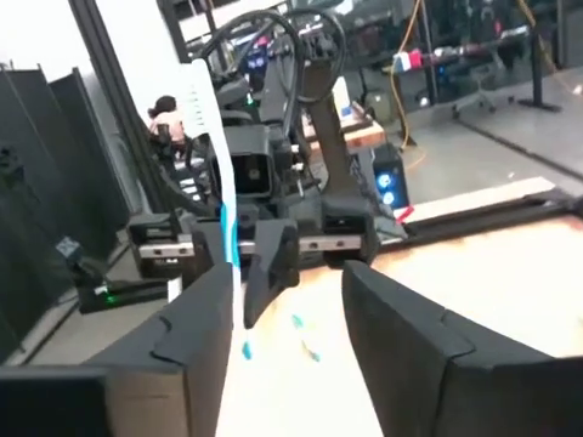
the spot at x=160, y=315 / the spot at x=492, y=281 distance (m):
0.64
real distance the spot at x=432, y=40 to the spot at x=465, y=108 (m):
0.80
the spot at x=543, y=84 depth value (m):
4.24
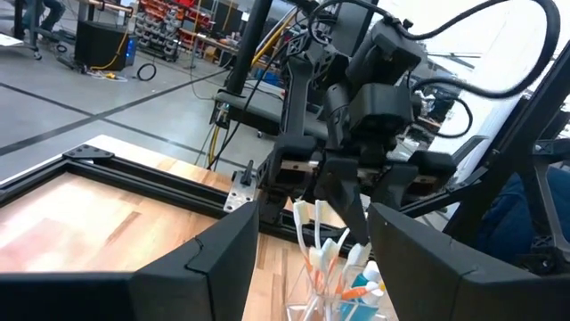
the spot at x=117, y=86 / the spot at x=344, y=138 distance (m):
3.94
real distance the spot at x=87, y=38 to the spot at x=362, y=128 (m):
4.18
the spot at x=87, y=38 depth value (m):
3.36
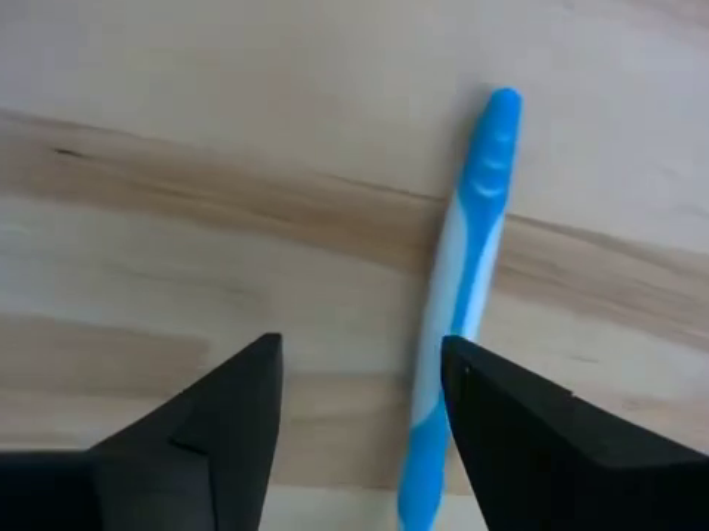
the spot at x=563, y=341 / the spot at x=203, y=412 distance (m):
0.11
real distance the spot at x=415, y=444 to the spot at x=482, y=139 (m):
0.08
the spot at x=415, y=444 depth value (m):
0.13
